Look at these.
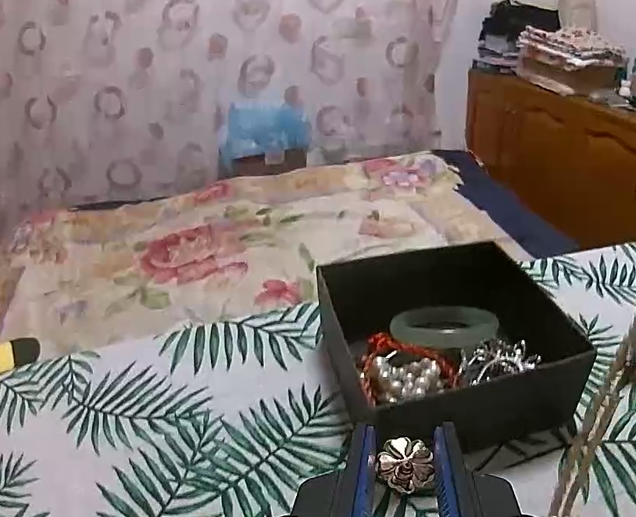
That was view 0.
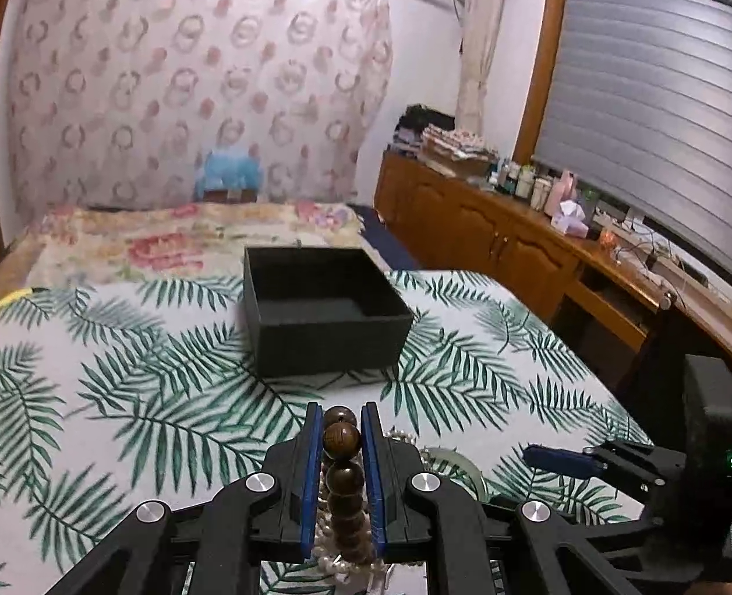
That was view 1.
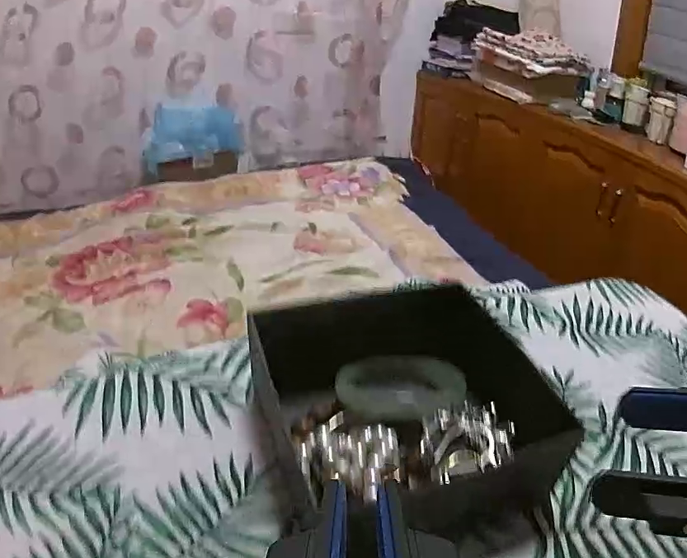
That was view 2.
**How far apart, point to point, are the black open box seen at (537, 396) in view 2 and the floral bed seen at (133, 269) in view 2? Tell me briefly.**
~0.915 m

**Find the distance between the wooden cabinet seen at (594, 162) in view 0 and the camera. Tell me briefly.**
Estimated at 1.449 m.

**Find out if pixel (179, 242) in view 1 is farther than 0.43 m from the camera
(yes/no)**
Yes.

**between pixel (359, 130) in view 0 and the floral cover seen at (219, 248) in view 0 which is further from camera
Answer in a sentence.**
Pixel (359, 130) in view 0 lies farther out.

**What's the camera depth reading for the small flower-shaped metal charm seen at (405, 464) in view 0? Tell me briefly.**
0.120 m or so.

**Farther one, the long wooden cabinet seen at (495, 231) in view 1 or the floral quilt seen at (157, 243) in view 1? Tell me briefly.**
Farther: the long wooden cabinet

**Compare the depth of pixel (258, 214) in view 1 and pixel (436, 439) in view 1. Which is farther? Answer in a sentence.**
Pixel (258, 214) in view 1 lies farther out.

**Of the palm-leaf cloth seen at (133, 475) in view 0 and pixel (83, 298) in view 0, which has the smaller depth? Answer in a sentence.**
The palm-leaf cloth seen at (133, 475) in view 0 is in front.

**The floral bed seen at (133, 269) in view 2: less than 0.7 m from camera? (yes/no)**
No.

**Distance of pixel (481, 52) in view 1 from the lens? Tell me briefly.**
Estimated at 1.765 m.

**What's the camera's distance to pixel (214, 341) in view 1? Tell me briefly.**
Roughly 0.299 m.

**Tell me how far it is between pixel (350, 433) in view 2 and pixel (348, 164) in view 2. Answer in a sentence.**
I'd say 1.330 m.

